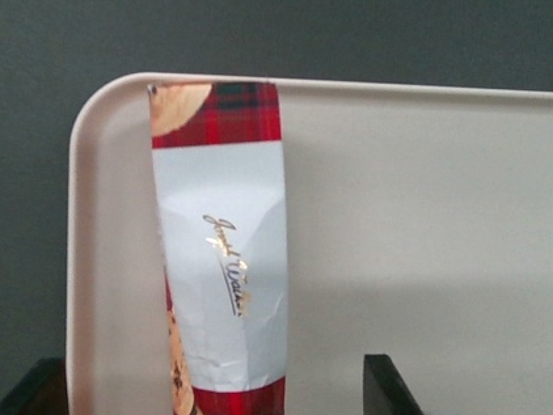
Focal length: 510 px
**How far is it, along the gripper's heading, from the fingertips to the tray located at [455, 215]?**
8.0 centimeters

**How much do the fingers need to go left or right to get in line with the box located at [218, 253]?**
right 0.4 centimeters

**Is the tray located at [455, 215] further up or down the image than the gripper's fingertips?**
up

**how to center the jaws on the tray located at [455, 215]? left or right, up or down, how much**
right 11.0 centimeters, then up 3.0 centimeters

